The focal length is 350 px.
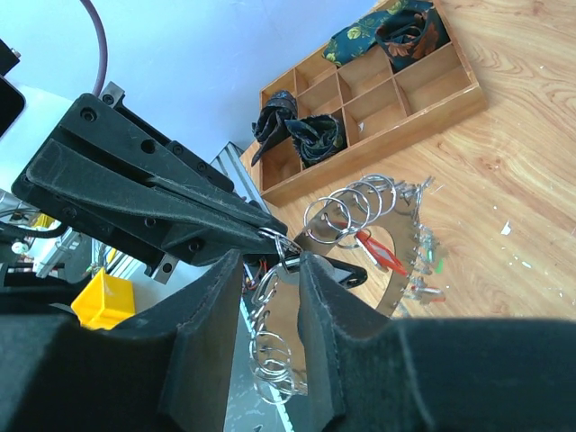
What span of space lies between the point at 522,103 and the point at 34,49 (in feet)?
2.387

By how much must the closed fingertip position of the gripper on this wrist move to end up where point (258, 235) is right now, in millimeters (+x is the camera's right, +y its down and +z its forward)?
(-5, -10, 8)

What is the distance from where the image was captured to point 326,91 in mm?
610

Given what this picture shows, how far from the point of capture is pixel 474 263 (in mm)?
377

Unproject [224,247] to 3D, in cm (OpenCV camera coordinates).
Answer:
(-3.3, 1.9, 19.3)

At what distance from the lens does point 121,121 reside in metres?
0.173

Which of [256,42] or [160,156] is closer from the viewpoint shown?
[160,156]

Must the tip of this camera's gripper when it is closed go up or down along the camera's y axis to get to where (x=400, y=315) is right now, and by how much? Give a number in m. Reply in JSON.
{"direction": "down", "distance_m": 0.098}

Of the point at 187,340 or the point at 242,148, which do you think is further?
the point at 242,148

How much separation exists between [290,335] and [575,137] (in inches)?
15.03

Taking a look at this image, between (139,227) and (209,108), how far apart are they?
597 millimetres

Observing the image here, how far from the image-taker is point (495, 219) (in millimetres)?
381

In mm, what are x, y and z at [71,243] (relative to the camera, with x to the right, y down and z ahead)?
(-772, 107, 1254)

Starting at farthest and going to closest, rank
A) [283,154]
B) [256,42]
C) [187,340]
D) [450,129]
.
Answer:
[256,42], [283,154], [450,129], [187,340]

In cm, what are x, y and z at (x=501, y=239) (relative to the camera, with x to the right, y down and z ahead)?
(23.0, 2.8, 36.9)

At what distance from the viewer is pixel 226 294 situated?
10.5 centimetres

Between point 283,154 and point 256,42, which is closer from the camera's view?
point 283,154

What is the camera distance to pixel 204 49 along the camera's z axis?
0.659 m

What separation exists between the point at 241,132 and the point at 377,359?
79.2 centimetres

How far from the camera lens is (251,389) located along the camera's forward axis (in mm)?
500

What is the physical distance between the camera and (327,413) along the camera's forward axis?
6.8cm

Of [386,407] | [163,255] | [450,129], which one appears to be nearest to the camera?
[386,407]

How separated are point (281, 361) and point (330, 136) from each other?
0.388 m

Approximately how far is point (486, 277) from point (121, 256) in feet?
2.849

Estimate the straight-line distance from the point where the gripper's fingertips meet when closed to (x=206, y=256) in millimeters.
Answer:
66

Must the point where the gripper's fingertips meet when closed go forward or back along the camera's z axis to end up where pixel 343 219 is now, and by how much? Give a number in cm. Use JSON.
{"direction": "forward", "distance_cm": 1.9}

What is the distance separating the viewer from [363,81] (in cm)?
58.7
